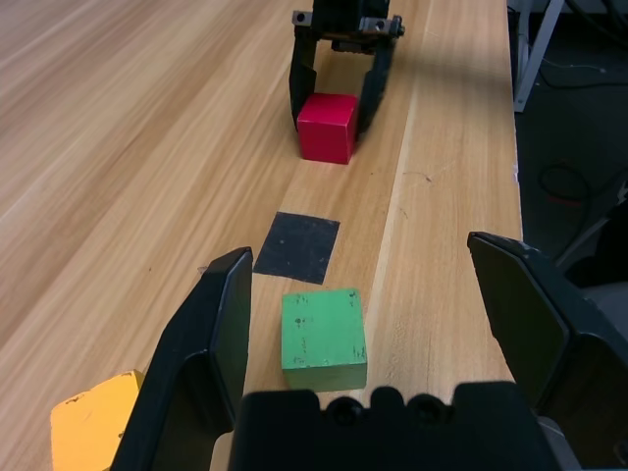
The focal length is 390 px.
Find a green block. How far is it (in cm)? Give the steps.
Position in the image: (324, 340)
Endpoints: (319, 291), (325, 391)
Size in the image = √((325 − 319)² + (391 − 291)²) = 100 px
Real size ≈ 5.3 cm
Distance = focal length × real size ÷ size in the image = 390 × 5.3 ÷ 100 = 20.7 cm
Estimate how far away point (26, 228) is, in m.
0.30
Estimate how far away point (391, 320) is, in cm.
23.3
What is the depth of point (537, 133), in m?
1.38
